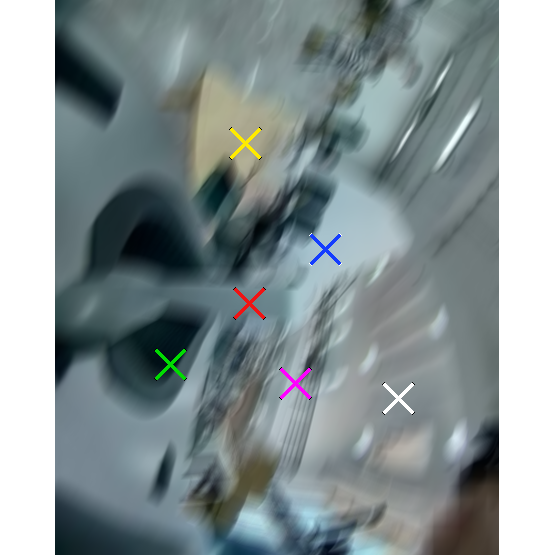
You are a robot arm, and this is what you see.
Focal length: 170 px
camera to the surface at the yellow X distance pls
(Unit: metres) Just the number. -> 0.8
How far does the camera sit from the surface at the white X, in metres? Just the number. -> 3.9
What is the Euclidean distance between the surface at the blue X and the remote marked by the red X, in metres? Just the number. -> 5.0
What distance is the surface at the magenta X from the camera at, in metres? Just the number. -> 5.4
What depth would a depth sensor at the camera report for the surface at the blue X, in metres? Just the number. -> 4.8
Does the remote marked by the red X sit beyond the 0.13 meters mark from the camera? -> no
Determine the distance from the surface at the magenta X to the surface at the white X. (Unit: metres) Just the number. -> 3.7
